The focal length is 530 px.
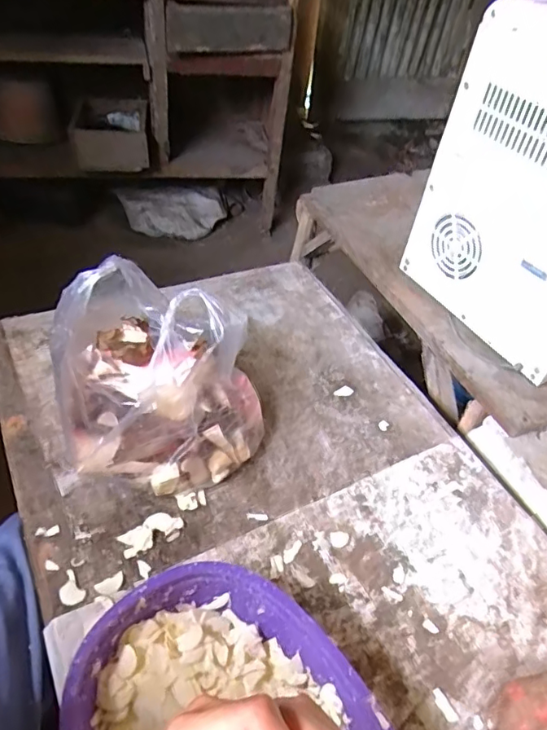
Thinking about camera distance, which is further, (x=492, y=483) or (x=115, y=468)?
(x=492, y=483)

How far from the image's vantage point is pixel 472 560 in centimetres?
60.8

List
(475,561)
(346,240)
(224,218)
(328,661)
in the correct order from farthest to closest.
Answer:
(224,218) > (346,240) > (475,561) > (328,661)

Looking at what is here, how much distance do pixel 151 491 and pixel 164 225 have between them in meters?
1.617

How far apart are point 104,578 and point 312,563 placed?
0.222m

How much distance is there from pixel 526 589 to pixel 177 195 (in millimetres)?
1825

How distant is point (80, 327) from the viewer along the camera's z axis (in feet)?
2.131

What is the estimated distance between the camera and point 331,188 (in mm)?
1186

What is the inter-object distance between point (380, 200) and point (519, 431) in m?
0.625

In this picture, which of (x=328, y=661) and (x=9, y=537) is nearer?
(x=328, y=661)

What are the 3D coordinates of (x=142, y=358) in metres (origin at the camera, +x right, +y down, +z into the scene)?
(-0.143, -0.007, 0.582)

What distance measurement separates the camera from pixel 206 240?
6.998 ft

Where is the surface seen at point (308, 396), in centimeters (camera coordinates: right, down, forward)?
(4.9, 4.4, 75.0)

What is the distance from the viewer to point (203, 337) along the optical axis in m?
0.578

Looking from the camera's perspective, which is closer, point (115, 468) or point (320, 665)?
point (320, 665)

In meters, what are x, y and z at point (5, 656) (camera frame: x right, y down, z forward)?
(-0.263, 0.285, 0.519)

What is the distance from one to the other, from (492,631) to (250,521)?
0.281 metres

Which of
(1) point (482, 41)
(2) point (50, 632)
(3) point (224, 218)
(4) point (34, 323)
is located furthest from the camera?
(3) point (224, 218)

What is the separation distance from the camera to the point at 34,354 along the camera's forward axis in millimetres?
757

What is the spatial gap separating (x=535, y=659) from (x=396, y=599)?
147 millimetres

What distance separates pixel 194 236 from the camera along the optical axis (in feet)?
6.854

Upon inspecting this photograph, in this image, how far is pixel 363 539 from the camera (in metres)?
0.612

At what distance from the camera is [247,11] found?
5.245 ft
